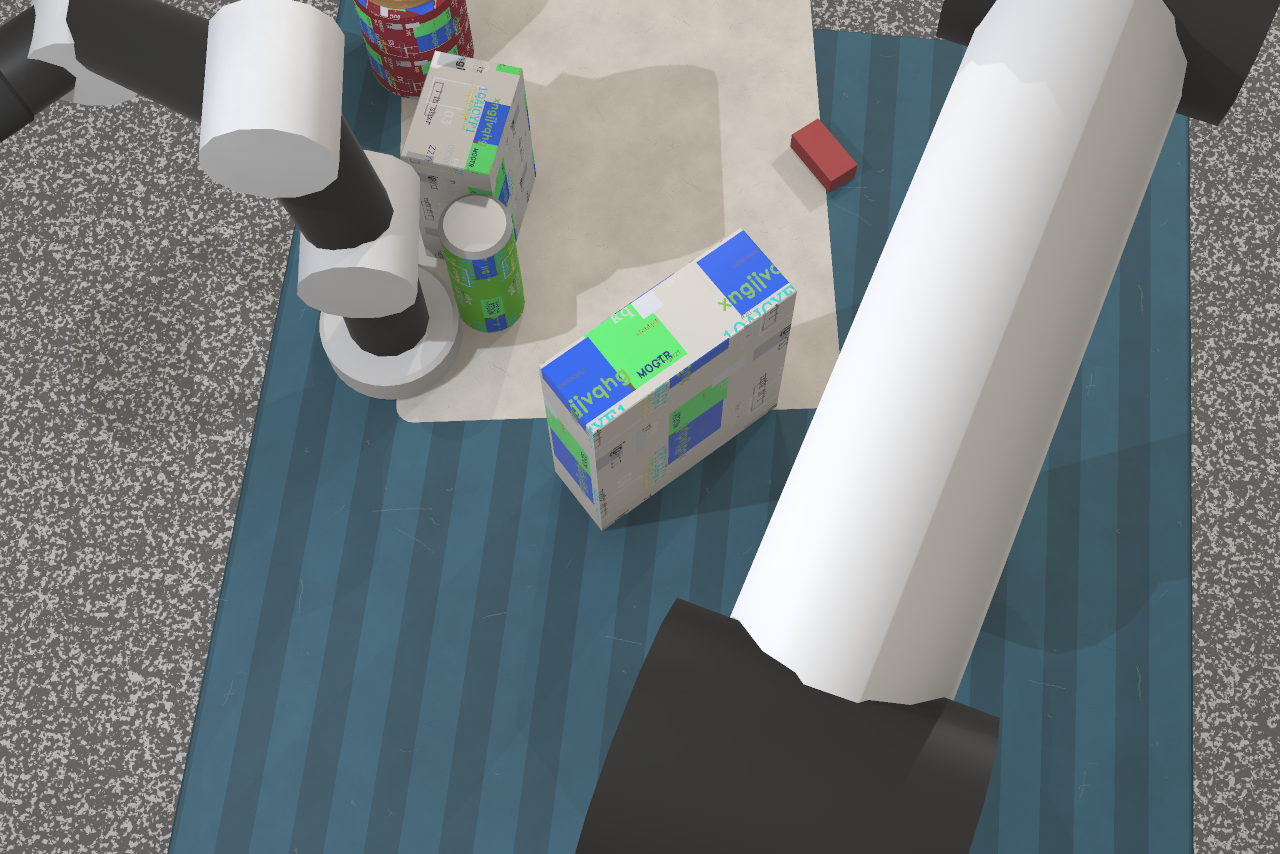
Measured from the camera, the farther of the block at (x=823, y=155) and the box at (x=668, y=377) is the block.
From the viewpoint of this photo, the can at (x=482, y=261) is 4.0 feet away.
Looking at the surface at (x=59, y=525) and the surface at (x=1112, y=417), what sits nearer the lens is the surface at (x=1112, y=417).
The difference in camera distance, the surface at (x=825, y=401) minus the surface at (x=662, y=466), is -2.0 feet.
